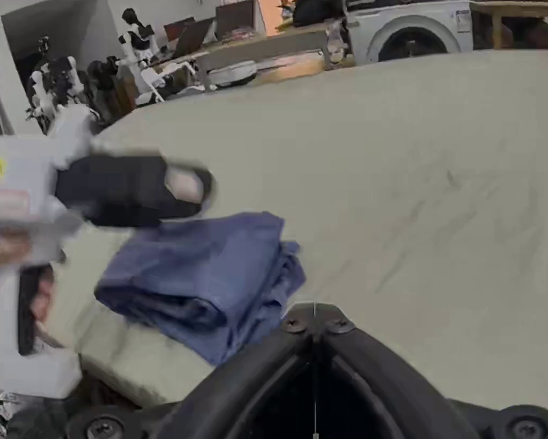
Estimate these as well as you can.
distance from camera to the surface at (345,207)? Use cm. 38.1 cm
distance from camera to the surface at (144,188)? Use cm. 20.3 cm
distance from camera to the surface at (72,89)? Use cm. 274.9 cm
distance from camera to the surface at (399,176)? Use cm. 39.6 cm
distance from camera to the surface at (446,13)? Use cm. 97.4 cm
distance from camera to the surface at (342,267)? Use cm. 30.9 cm
